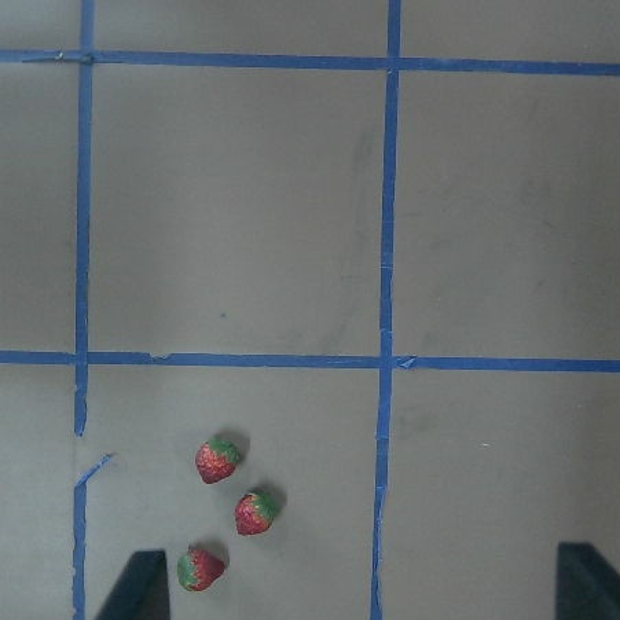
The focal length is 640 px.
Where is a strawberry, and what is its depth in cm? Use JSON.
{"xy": [217, 457], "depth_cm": 48.7}
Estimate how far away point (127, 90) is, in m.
0.495
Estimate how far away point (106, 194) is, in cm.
49.9
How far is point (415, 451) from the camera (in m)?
0.515
